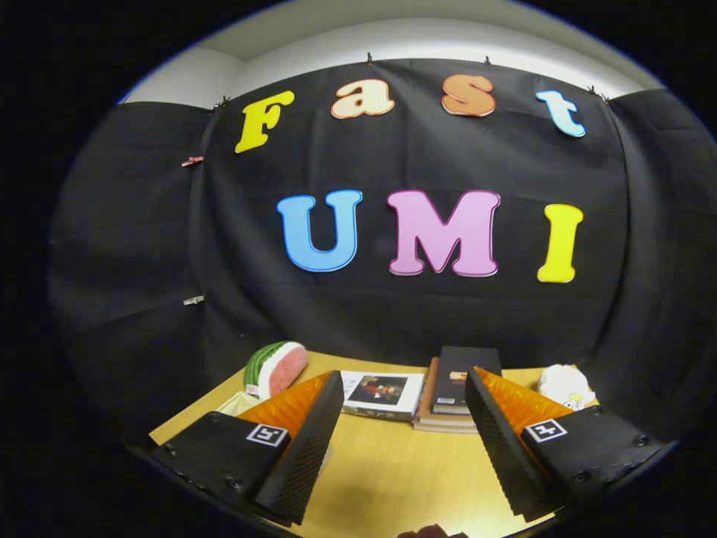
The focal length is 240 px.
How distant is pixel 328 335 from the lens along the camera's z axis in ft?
3.125

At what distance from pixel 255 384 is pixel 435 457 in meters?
0.505

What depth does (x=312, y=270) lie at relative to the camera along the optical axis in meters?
0.938

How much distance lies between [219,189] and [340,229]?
26.01 inches

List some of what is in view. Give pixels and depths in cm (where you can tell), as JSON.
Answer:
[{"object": "black cloth wall", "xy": [407, 164], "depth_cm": 73.1}, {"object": "watermelon slice", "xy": [275, 368], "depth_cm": 63.4}, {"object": "wooden desk", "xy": [391, 478]}, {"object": "small white soft toy", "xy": [565, 385], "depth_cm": 35.5}]

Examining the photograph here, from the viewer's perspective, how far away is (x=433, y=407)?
42.6 cm

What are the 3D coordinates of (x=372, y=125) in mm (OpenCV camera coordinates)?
(20, -584, 729)

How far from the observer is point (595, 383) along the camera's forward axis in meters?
0.558

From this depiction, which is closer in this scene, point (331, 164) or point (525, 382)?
point (525, 382)

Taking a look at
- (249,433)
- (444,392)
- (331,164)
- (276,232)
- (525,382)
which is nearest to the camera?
(249,433)

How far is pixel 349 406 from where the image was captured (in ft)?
1.731

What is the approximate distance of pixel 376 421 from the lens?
1.680 feet

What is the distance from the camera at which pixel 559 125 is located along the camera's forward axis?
49.2cm

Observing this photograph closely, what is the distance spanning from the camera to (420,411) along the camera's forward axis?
17.46 inches

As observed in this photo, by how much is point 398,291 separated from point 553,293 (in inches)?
22.54

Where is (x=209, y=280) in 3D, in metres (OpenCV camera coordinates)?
(-0.753, 0.055, 1.062)

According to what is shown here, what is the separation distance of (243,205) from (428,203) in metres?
0.777

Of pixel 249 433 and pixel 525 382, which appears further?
pixel 525 382
